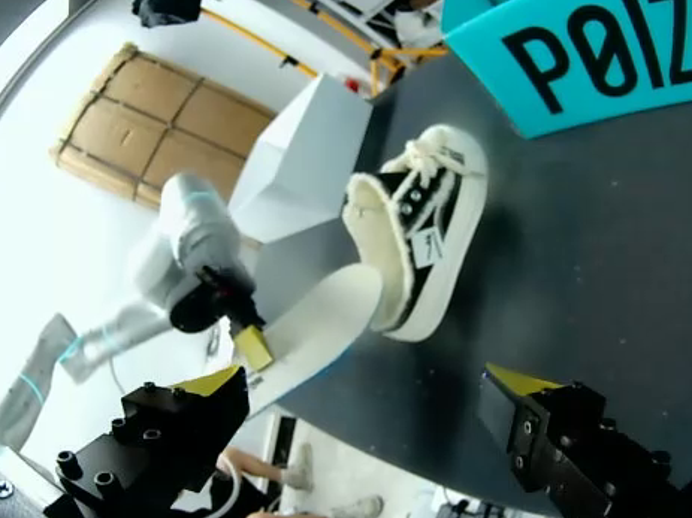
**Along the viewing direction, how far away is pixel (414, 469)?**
~25.9 centimetres.

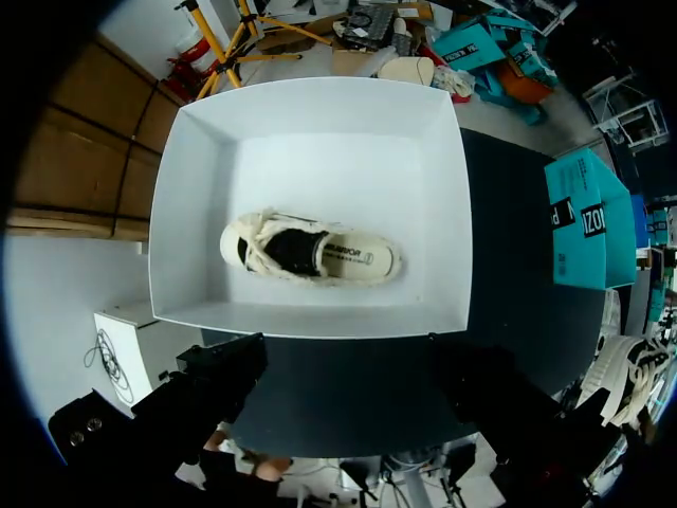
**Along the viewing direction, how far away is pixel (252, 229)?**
~26.0 centimetres.

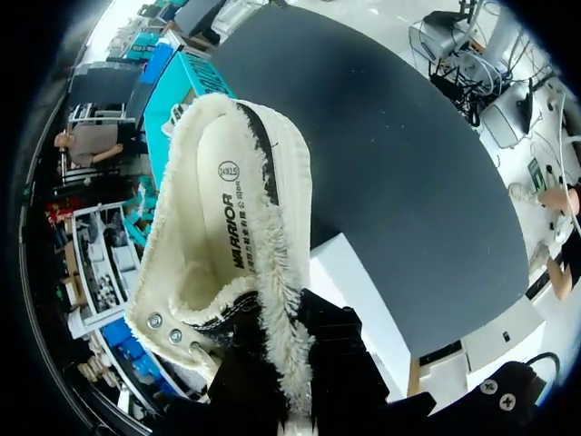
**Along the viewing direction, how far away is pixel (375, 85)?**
~28.5 centimetres.

